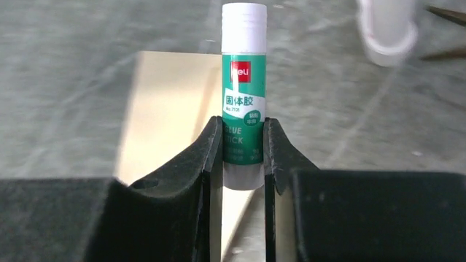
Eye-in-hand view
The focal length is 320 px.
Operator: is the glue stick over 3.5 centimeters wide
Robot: no
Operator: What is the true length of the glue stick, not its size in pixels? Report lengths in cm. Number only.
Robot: 7.9
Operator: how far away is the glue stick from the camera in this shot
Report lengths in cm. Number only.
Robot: 13.1
